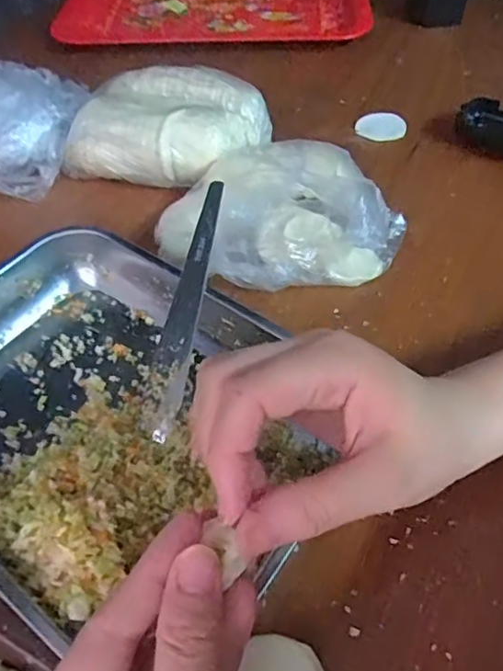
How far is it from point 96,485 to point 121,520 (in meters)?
0.024

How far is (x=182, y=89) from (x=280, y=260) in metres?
0.198

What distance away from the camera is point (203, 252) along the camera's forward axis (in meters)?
0.371

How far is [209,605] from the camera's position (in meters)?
0.197

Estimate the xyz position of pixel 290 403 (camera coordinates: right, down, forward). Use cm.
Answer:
(1.4, 2.5, 21.4)

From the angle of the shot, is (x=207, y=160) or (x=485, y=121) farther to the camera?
(x=485, y=121)

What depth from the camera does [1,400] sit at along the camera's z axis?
14.40 inches

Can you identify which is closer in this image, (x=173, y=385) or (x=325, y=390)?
(x=325, y=390)

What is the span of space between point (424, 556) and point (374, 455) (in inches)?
4.32

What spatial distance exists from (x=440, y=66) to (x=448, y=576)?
0.537 metres

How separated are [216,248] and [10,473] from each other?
0.613ft

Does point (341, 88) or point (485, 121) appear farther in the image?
point (341, 88)

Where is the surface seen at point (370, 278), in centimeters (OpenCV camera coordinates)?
(8.5, -4.1, 41.2)

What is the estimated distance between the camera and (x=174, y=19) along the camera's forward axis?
0.718 meters

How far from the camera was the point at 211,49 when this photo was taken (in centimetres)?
65.6

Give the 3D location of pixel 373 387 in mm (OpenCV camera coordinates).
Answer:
(47, 19, 222)

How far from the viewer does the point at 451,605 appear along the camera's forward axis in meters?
0.286

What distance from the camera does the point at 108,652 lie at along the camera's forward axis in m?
0.192

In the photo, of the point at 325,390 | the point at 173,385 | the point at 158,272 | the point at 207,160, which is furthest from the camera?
the point at 207,160

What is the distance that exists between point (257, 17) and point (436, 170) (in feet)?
1.243

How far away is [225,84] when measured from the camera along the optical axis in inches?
18.98

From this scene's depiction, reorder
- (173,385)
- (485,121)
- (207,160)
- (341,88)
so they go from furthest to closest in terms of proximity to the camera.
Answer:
(341,88) → (485,121) → (207,160) → (173,385)

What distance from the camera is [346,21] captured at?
68.4 centimetres
